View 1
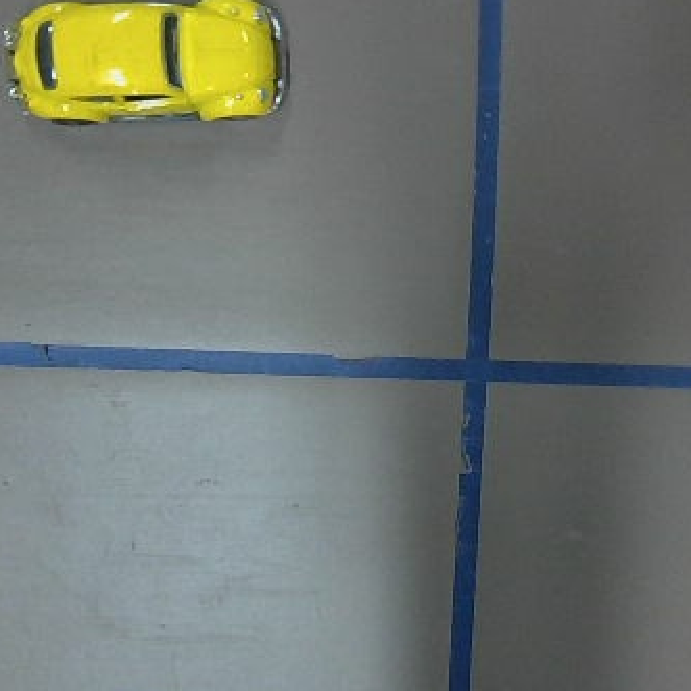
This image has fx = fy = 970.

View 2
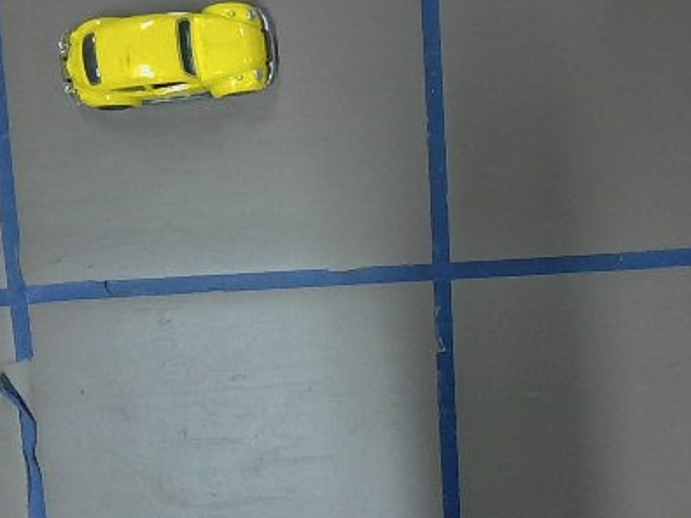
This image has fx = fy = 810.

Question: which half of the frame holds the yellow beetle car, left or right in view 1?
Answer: left

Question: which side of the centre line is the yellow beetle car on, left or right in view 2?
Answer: left

